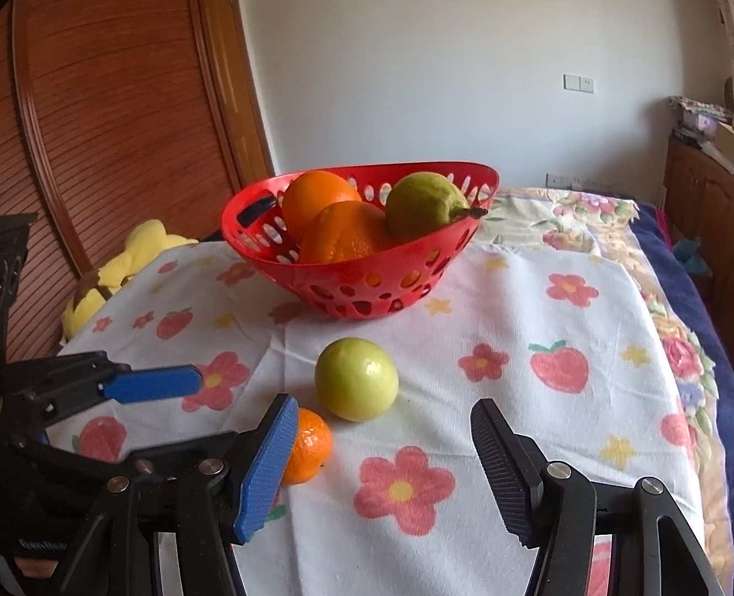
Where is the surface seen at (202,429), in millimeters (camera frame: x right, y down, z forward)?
(-125, 97, 221)

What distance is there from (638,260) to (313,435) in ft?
3.155

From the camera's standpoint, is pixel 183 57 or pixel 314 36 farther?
pixel 314 36

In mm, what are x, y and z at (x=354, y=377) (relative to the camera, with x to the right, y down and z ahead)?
(-7, 44, 184)

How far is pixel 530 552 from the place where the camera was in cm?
12.2

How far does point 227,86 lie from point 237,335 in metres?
2.035

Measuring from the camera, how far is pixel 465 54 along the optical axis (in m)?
1.414

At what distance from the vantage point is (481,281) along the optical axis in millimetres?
310

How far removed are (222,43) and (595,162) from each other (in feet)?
7.507

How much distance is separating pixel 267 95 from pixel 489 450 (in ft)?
7.931

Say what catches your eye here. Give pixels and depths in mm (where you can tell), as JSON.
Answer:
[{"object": "floral blanket", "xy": [686, 359]}, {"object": "green apple", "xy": [357, 379], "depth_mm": 184}, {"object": "yellow plush toy", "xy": [117, 272], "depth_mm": 594}, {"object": "cloth", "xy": [540, 420], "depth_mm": 186}, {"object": "wooden door", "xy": [105, 112]}, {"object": "small orange", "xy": [309, 446], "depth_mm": 165}]

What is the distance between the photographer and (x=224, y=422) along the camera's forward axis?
0.225 meters

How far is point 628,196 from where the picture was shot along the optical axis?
4.917ft

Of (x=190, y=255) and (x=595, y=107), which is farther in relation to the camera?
(x=595, y=107)

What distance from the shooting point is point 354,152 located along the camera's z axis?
203.2cm

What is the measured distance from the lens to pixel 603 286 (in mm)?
277

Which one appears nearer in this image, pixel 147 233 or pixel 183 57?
pixel 147 233

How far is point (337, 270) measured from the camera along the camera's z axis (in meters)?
0.207
